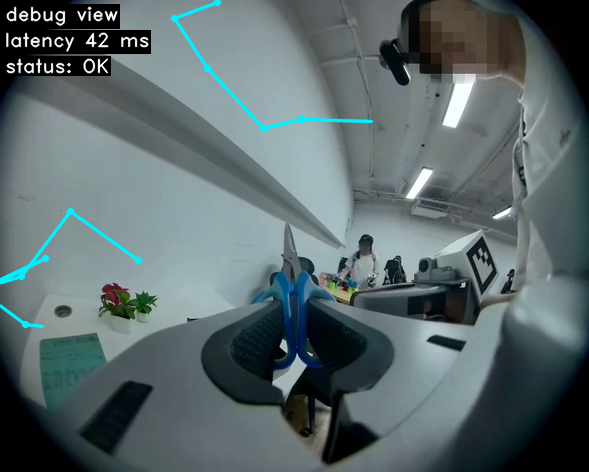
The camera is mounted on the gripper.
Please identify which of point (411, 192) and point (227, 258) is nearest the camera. Point (227, 258).
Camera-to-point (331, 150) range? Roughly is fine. The camera is 1.5 meters from point (331, 150).
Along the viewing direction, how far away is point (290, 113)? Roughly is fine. Point (290, 113) sits about 0.7 meters away.
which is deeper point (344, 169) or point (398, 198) That would be point (398, 198).
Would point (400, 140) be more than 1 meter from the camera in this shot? yes
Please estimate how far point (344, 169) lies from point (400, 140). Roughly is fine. Just about 1.2 meters.
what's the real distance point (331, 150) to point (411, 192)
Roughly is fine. The distance is about 2.6 meters.
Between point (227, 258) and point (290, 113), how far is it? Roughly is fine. Around 1.0 meters.
